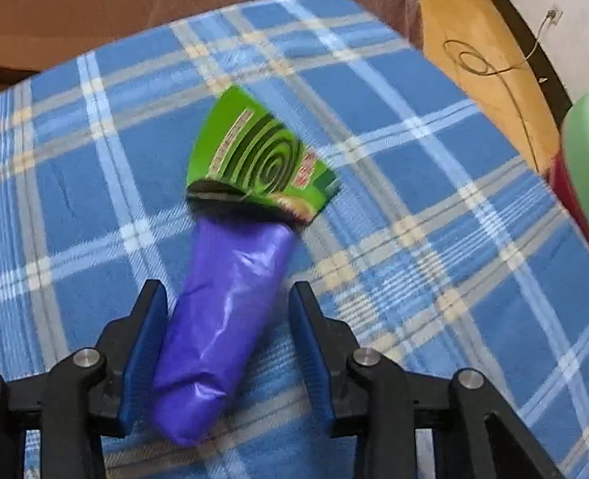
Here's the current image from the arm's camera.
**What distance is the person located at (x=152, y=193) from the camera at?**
Not found.

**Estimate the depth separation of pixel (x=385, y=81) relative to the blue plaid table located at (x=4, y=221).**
6.7 centimetres.

